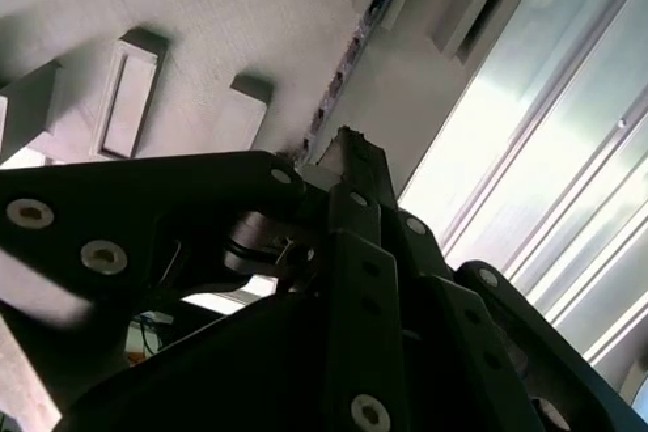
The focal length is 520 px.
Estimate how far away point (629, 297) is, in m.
0.281
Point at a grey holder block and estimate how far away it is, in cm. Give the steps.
Position in the image: (139, 56)
Endpoints: (107, 90), (149, 102)
Size in pixels = sqrt((149 - 107)^2 + (102 - 90)^2) = 44 px
Real size ≈ 1.7 cm
Distance from the camera = focal length * real size / size in pixels = 520 * 1.7 / 44 = 20.1 cm
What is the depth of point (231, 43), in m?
0.213
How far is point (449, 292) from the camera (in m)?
0.100
